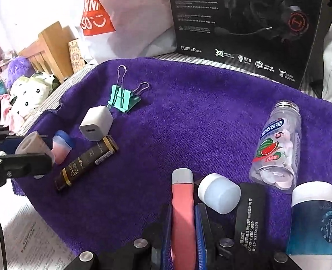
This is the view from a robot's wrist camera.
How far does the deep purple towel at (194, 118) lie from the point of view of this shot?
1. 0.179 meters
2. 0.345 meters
1
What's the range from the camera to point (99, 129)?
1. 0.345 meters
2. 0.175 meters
2
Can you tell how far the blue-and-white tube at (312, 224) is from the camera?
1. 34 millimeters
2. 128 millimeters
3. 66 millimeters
3
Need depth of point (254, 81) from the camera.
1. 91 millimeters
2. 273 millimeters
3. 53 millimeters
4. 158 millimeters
4
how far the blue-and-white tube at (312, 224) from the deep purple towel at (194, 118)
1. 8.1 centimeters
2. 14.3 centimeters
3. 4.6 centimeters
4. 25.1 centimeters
2
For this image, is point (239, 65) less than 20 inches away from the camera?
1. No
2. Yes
2
